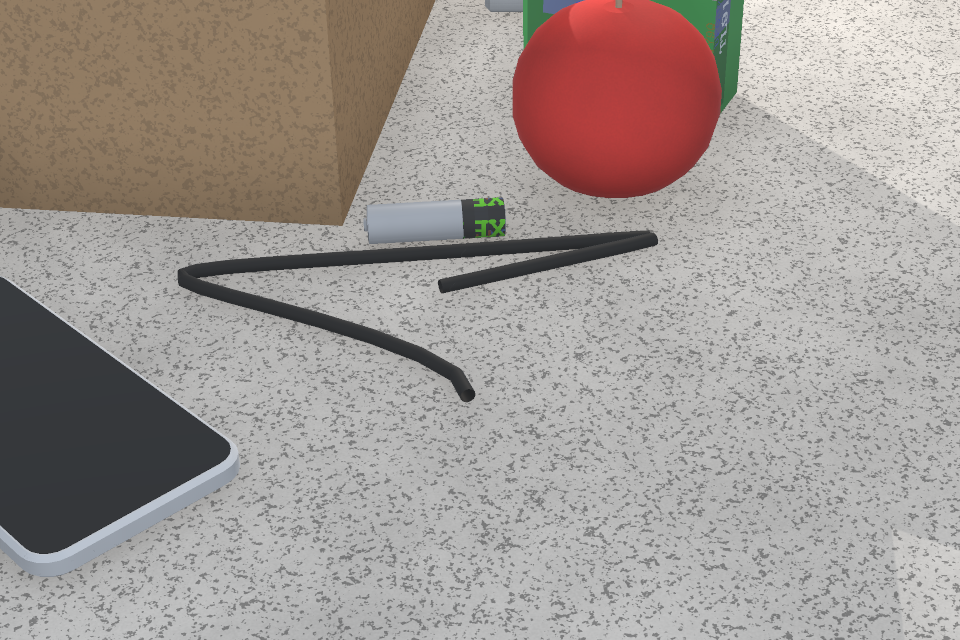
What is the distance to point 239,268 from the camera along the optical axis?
1.840ft

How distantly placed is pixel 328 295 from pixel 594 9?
0.466 feet

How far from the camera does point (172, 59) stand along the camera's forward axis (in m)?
0.562

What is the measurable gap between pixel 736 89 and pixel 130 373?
0.303 meters

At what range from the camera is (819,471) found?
466 mm

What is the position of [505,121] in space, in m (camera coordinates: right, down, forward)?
(0.011, -0.082, 0.660)

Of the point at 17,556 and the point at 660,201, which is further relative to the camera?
the point at 660,201

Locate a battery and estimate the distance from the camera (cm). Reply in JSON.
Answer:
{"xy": [435, 220], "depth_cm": 57.1}

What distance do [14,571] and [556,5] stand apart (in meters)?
0.330

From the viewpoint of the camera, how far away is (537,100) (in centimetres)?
57.0

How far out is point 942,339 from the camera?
52.1cm

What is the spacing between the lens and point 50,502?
1.470 ft

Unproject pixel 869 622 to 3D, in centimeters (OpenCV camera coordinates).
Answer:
(10.2, 7.9, 41.4)

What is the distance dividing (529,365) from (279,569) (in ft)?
0.389

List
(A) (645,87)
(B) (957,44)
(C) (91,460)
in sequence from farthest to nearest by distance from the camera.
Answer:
(B) (957,44) > (A) (645,87) > (C) (91,460)

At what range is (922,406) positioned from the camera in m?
0.491

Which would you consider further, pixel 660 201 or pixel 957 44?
pixel 957 44

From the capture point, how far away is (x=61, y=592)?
429 millimetres
